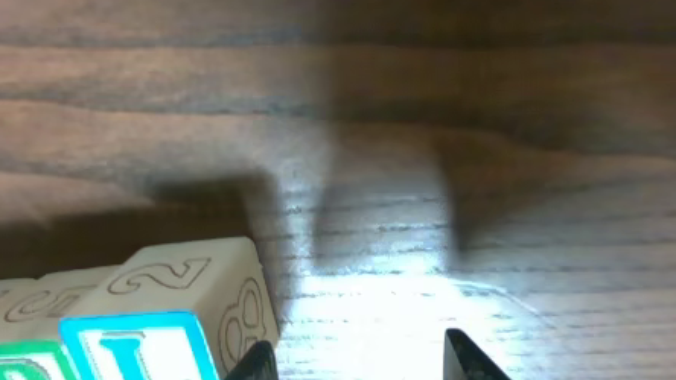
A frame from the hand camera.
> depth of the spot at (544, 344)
11.1 cm
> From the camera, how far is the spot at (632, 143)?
9.3 cm
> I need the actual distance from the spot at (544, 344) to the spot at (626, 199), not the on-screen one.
3.8 cm
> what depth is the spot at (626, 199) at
9.7 cm
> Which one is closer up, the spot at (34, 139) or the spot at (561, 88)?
the spot at (561, 88)
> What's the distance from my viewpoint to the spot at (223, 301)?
9.8 cm
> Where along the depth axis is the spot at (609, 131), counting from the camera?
9.3 cm
